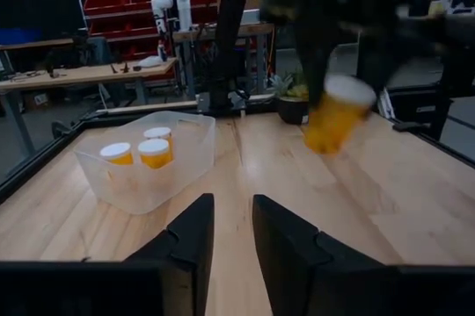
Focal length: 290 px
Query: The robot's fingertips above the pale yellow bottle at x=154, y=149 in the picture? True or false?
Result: False
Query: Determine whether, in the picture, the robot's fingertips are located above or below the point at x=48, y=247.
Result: Above
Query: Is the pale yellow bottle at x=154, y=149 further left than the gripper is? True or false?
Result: True
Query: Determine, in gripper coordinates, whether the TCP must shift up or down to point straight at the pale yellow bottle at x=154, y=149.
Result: Down
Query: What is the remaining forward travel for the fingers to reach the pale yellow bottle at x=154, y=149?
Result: Around 298 millimetres
